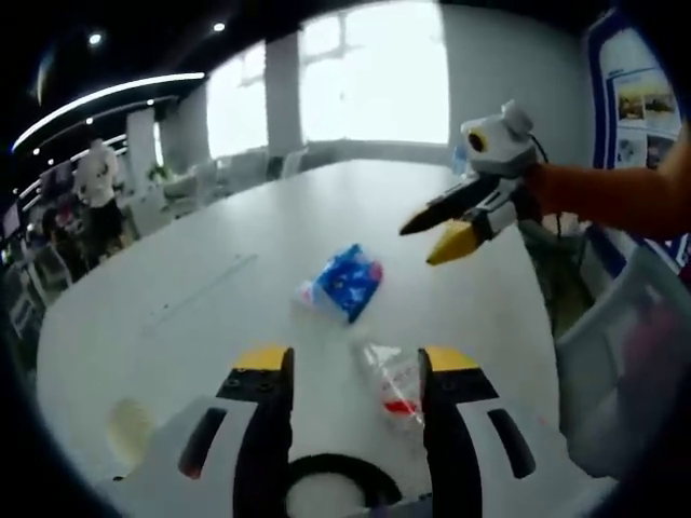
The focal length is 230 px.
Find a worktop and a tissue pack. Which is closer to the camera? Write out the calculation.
Worktop: pixel (217, 259), depth ≈ 45.0 cm
Tissue pack: pixel (342, 284), depth ≈ 33.8 cm
Compare the depths: 33.8 < 45.0
Answer: tissue pack
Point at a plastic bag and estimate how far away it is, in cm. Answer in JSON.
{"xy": [395, 380], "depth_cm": 16.5}
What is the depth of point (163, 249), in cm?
50.5
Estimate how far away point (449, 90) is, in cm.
161.6
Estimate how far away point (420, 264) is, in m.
0.415
